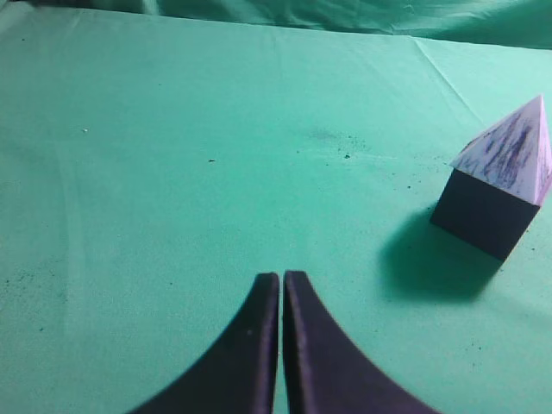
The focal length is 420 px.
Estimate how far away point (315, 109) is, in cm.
48.2
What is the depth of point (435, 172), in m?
0.410
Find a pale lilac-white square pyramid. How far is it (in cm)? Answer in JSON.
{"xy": [509, 157], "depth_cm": 30.4}
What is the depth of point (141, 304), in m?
0.269
